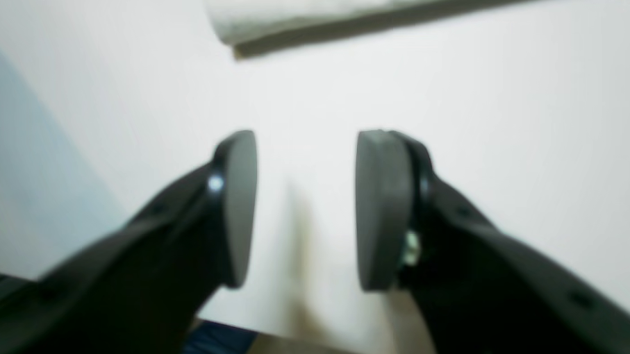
**What's the camera's distance to the spot at pixel (343, 132) in mm? No need to be exact. Answer in JSON.**
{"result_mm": 159}

**What's the camera's distance to the spot at pixel (530, 141) in mm? No need to be exact. Answer in JSON.**
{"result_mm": 139}

**What's the camera's distance to the spot at pixel (14, 55) in mm? No need to be exact. Answer in JSON.**
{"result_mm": 199}

**What's the camera's distance to the spot at pixel (445, 171) in mm? No need to be exact. Answer in JSON.**
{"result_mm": 151}

**What's the camera's distance to the spot at pixel (372, 309) in mm? No need to be exact. Answer in JSON.**
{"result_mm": 180}

**What's the camera's distance to the spot at pixel (290, 159) in mm? No need to be exact. Answer in JSON.**
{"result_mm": 169}

